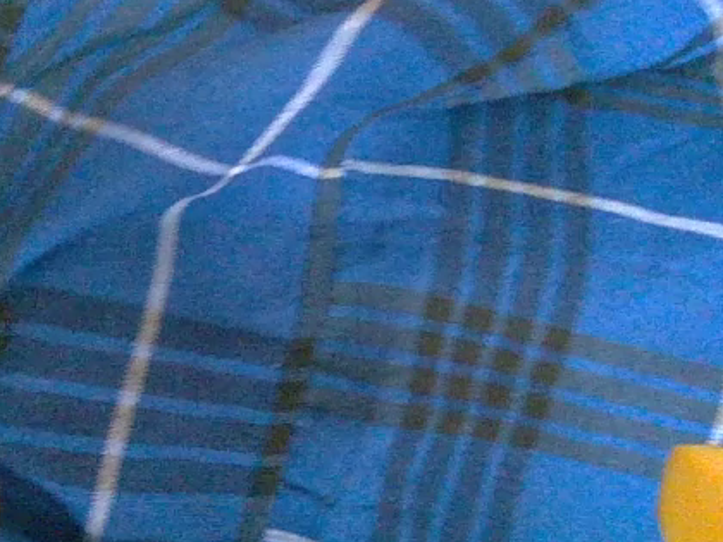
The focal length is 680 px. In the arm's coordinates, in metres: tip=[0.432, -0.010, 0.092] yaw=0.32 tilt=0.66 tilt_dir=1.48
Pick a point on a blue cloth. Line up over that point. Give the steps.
Blue cloth: at (326, 231)
Where the gripper would land: (234, 415)
Error right in the image ≈ 0.022 m
Error up in the image ≈ 0.043 m
Image right, in the arm's axes = (cos(yaw), sin(yaw)) = (cos(0.32), sin(0.32)) = (0.949, 0.315)
Image up, in the arm's axes = (-sin(yaw), cos(yaw)) = (-0.315, 0.949)
Move = error right × image right + error up × image up = 0.022 × (0.949, 0.315) + 0.043 × (-0.315, 0.949) = (0.007, 0.048) m
New position = tip + move = (0.432, -0.010) + (0.007, 0.048) = (0.439, 0.038) m
Distance to move = √(0.007² + 0.048²) = 0.049 m
Lined up already (within 0.02 m)? 0.049 ≥ 0.02, so no
